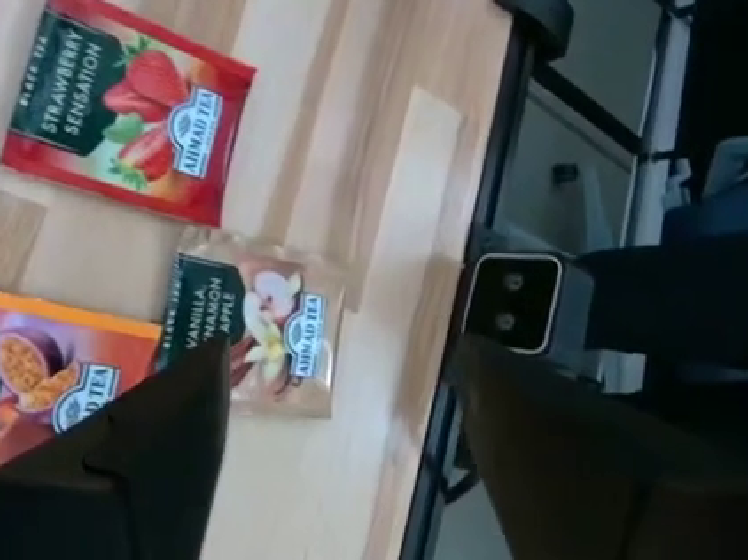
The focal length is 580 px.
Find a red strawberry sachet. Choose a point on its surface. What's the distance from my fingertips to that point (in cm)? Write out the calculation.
Where the fingertips would meet: pixel (348, 364), depth ≈ 11.0 cm
Red strawberry sachet: pixel (133, 96), depth ≈ 19.6 cm
Forward = object depth − fingertip depth = 19.6 − 11.0 = 8.6 cm
Right of the fingertips ≈ -6.5 cm
Down from the fingertips ≈ -7.6 cm
Total distance = √(forward² + right² + down²) = √(8.6² + (-6.5)² + (-7.6)²) = 13.2 cm
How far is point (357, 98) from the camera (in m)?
0.25
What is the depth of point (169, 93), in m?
0.20
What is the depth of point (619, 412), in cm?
7.3
